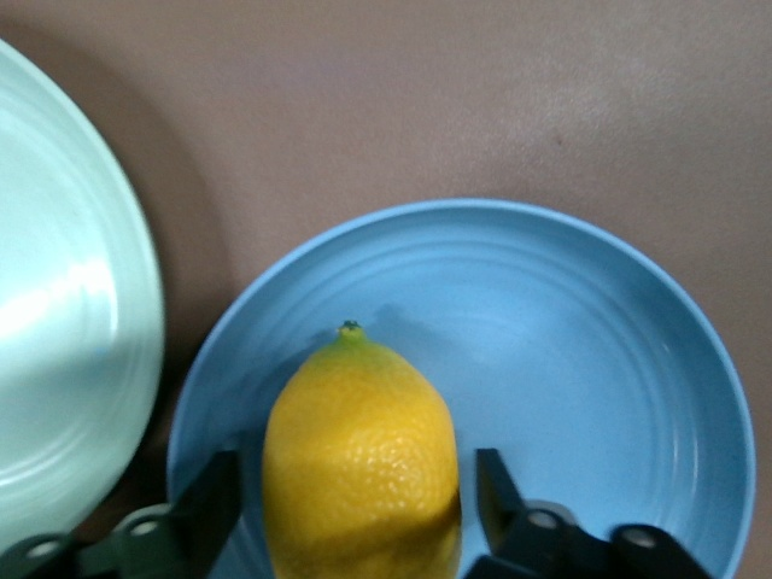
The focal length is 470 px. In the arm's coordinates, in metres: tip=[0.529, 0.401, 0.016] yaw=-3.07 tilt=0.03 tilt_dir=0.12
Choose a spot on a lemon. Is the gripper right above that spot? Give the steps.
Lemon: pixel (360, 463)
Where the gripper would land: (358, 461)
Gap right in the picture ≈ 0.005 m
Gap up in the picture ≈ 0.022 m
Picture right, in the arm's axes = (cos(yaw), sin(yaw)) = (cos(-3.07), sin(-3.07)) = (-0.997, -0.072)
Picture up, in the arm's axes = (-sin(yaw), cos(yaw)) = (0.072, -0.997)
Move = gap right * picture right + gap up * picture up = 0.005 * (-0.997, -0.072) + 0.022 * (0.072, -0.997) = (-0.003, -0.022) m
Goal = tip + move = (0.529, 0.401) + (-0.003, -0.022) = (0.526, 0.379) m
Length of the move = sqrt((-0.003)^2 + (-0.022)^2) = 0.022 m
Lined up (within 0.02 m)? 0.022 >= 0.02, so no
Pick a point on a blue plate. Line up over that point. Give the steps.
Blue plate: pixel (572, 361)
Where the gripper would land: (358, 461)
Gap right in the picture ≈ 0.075 m
Gap up in the picture ≈ 0.035 m
Picture right, in the arm's axes = (cos(yaw), sin(yaw)) = (cos(-3.07), sin(-3.07)) = (-0.997, -0.072)
Picture up, in the arm's axes = (-sin(yaw), cos(yaw)) = (0.072, -0.997)
Move = gap right * picture right + gap up * picture up = 0.075 * (-0.997, -0.072) + 0.035 * (0.072, -0.997) = (-0.072, -0.040) m
Goal = tip + move = (0.529, 0.401) + (-0.072, -0.040) = (0.457, 0.361) m
Length of the move = sqrt((-0.072)^2 + (-0.040)^2) = 0.082 m
Lined up before the move (within 0.02 m)? 0.082 >= 0.02, so no
